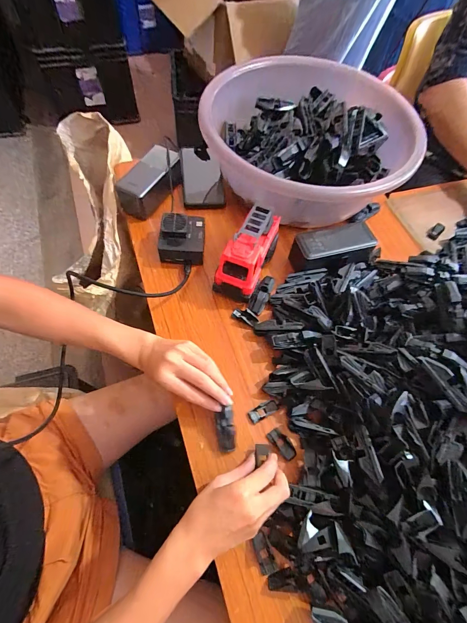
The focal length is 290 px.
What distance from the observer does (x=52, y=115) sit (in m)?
1.977

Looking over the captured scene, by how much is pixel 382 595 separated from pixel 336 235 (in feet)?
1.500

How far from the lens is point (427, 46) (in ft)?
2.988

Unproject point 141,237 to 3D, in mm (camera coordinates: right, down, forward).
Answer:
(-160, -119, 539)

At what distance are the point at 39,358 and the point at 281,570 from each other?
3.749ft

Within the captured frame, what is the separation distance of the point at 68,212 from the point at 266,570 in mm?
1752

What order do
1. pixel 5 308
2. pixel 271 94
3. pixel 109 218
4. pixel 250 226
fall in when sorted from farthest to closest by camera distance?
pixel 271 94 > pixel 109 218 > pixel 250 226 > pixel 5 308

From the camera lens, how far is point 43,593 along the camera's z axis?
1.094ft

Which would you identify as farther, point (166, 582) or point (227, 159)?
point (227, 159)

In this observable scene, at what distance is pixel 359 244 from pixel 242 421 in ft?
1.096

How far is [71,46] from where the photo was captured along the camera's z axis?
1.716m

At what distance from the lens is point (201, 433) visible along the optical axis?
0.354 m

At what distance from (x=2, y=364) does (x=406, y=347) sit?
130.0cm

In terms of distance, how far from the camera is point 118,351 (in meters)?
0.368

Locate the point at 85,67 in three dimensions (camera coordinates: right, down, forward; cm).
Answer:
(-78.1, -124.9, 177.5)

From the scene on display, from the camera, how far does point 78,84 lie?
6.012ft

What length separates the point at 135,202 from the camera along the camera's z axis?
0.546 meters

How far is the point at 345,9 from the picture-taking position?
110.3cm

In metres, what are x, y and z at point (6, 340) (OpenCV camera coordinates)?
(-0.881, 0.127, 1.122)

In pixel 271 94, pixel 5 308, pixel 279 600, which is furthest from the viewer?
pixel 271 94

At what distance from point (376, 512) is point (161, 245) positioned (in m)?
0.457

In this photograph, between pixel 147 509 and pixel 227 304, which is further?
pixel 147 509

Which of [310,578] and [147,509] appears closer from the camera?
[310,578]
